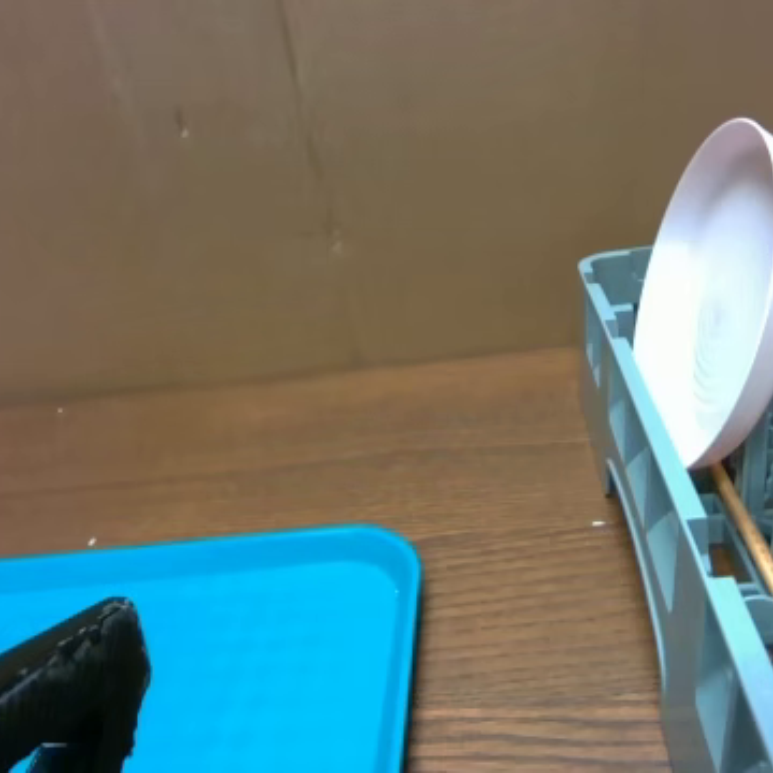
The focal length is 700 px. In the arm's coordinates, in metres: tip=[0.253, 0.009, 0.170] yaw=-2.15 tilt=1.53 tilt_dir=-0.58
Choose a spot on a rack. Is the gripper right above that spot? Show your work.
Rack: at (696, 580)
Where the gripper would land: below the image
Gap right in the image ≈ 0.059 m
Gap up in the image ≈ 0.100 m
Image right, in the arm's axes = (cos(yaw), sin(yaw)) = (cos(-2.15), sin(-2.15)) = (-0.547, -0.837)
Image up, in the arm's axes = (-sin(yaw), cos(yaw)) = (0.837, -0.547)
Move = gap right × image right + gap up × image up = 0.059 × (-0.547, -0.837) + 0.100 × (0.837, -0.547) = (0.051, -0.104) m
New position = tip + move = (0.253, 0.009) + (0.051, -0.104) = (0.304, -0.095) m
Length of the move = √(0.051² + (-0.104)²) = 0.116 m
Lined up (within 0.02 m)? 0.116 ≥ 0.02, so no
